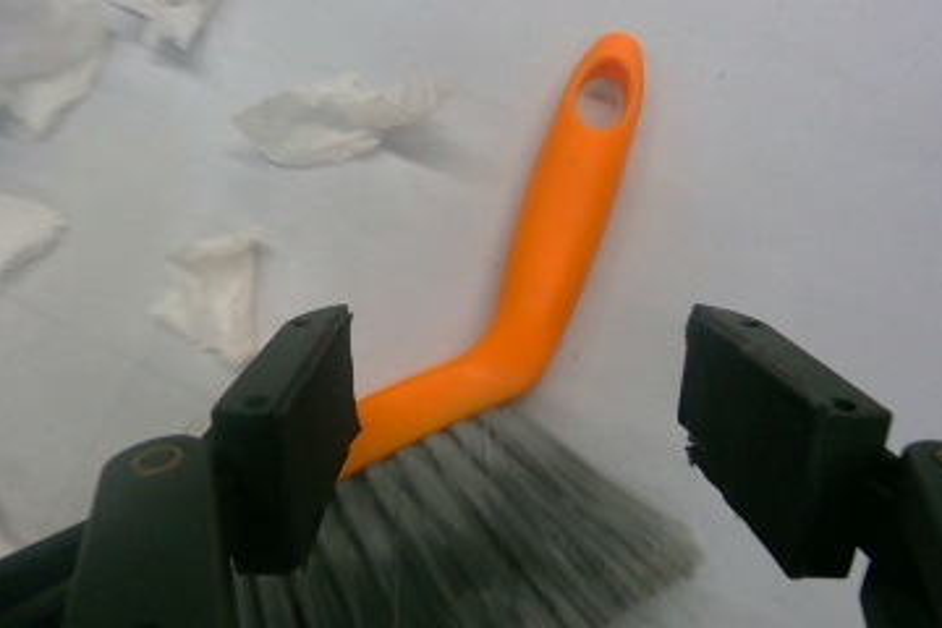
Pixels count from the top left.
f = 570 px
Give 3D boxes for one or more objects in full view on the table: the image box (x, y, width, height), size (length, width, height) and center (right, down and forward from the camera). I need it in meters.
orange brush: [343, 34, 301, 442]; [0.142, 0.034, 0.020]; [0.017, -0.015, 0.158] m

